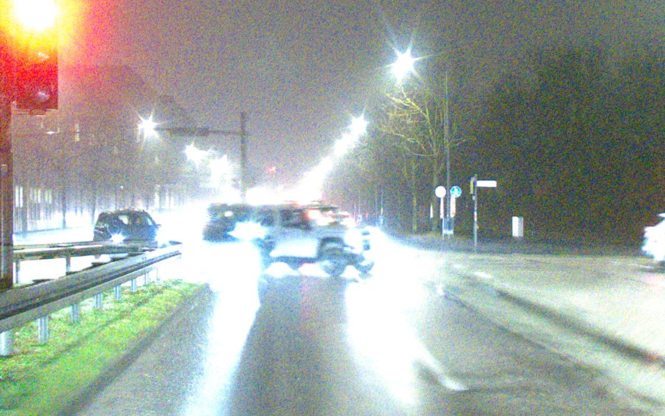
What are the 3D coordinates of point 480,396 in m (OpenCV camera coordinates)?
(1.30, 1.57, 7.93)

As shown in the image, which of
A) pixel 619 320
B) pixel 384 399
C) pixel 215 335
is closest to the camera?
pixel 384 399

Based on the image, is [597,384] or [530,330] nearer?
[597,384]

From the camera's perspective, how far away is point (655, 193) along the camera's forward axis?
53379mm

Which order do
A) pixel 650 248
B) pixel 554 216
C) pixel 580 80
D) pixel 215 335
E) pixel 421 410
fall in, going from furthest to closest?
pixel 580 80 → pixel 554 216 → pixel 650 248 → pixel 215 335 → pixel 421 410

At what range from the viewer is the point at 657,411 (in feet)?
24.4

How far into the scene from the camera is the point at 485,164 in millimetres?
46335

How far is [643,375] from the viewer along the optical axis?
9.06 meters

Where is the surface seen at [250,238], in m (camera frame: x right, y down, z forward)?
(-2.15, 0.77, 23.84)

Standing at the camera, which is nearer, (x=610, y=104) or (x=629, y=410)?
(x=629, y=410)

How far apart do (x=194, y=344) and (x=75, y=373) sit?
10.3 feet

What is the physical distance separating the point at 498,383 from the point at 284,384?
205 centimetres

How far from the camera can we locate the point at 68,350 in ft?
29.4

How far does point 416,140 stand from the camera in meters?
53.2

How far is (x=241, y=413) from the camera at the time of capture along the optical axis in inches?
290

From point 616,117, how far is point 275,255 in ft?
120

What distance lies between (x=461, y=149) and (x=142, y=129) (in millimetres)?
18668

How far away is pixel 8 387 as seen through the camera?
22.4 feet

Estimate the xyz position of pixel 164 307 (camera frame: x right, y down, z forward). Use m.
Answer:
(-2.46, 1.39, 13.20)

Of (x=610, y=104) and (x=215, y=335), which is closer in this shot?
(x=215, y=335)

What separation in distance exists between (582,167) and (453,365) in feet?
208

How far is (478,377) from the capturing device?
8.88m

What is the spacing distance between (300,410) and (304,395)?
0.43m
